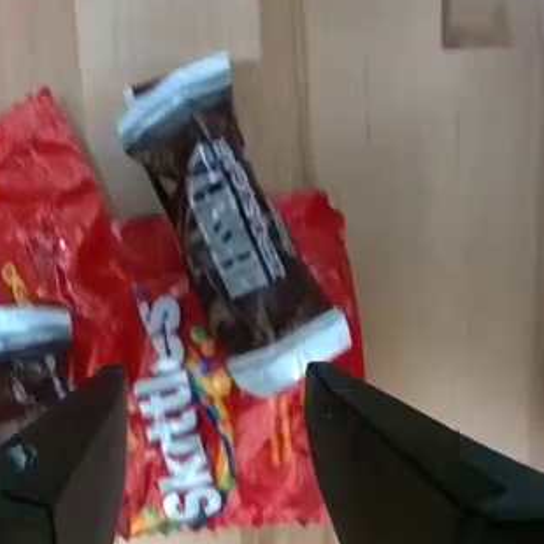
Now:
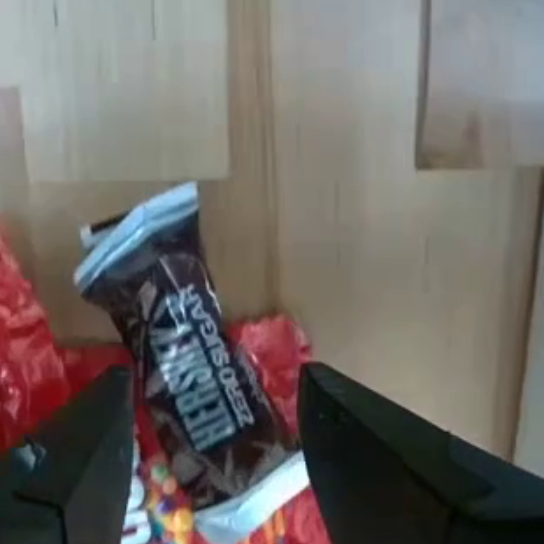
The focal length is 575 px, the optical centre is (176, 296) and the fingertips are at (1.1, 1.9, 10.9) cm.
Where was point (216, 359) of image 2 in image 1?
[247, 210]
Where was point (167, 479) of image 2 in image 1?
[206, 340]
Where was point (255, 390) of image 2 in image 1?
[285, 242]
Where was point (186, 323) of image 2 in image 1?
[219, 173]
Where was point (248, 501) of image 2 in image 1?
[281, 355]
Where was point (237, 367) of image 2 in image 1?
[268, 219]
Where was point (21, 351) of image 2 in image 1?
[72, 212]
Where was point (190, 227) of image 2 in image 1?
[224, 97]
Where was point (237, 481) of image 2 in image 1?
[270, 331]
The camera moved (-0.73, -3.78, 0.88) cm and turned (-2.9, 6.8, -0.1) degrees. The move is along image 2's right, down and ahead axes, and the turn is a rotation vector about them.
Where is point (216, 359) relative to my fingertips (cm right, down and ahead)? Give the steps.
In image 1: (247, 210)
Lens distortion: small
With the camera's turn undone = (247, 210) rotated by (2.9, -6.8, 0.1) degrees = (179, 181)
Disparity in y = 181 - 359 = -178 px
Pixels from centre = 181 - 296 = -115 px
Depth = (focal length * move down - pixels from centre * move ahead) / disparity = (575 * (-3.78) - (-115) * 0.88) / (-178) = (-2173.5 - (-101.2)) / (-178) = -2072.3 / (-178) = 11.6 cm
Right of the camera = (x - centre x) * depth / focal length = (216 - 176) * 11.6 / 575 = 0.8 cm
Down from the camera = (y - centre y) * depth / focal length = (359 - 296) * 11.6 / 575 = 1.3 cm
From the fingertips = (right, down, depth) - fingertips = (0.8, 1.3, 11.6) - (1.1, 1.9, 10.9) = (-0.3, -0.6, 0.7) cm
Would closing now pinch that exact spot? maybe
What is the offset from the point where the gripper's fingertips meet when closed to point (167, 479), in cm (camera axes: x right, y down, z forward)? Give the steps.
In image 1: (206, 340)
Lens distortion: small
With the camera's turn undone = (206, 340) rotated by (2.9, -6.8, 0.1) degrees = (138, 311)
Disparity in y = 311 - 479 = -168 px
Pixels from centre = 311 - 296 = 15 px
Depth = (focal length * move down - pixels from centre * move ahead) / disparity = (575 * (-3.78) - 15 * 0.88) / (-168) = (-2173.5 - 13.2) / (-168) = -2186.7 / (-168) = 13.0 cm
Right of the camera = (x - centre x) * depth / focal length = (167 - 176) * 13.0 / 575 = -0.2 cm
Down from the camera = (y - centre y) * depth / focal length = (479 - 296) * 13.0 / 575 = 4.1 cm
From the fingertips = (right, down, depth) - fingertips = (-0.2, 4.1, 13.0) - (1.1, 1.9, 10.9) = (-1.3, 2.2, 2.1) cm
Would closing now pinch that exact spot? no
